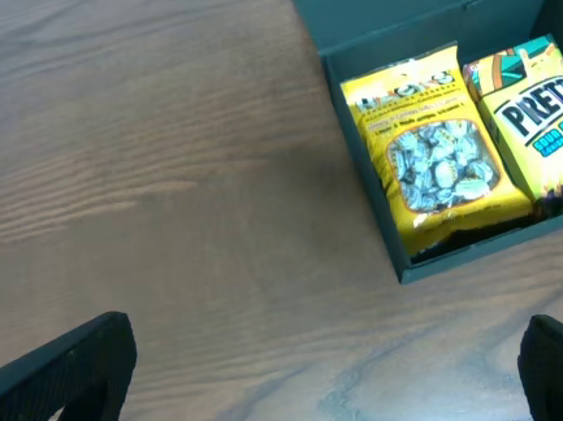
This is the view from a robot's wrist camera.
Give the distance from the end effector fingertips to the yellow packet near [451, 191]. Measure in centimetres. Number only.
26.2
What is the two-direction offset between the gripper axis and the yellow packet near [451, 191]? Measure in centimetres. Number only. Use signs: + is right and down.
(10.2, 7.8)
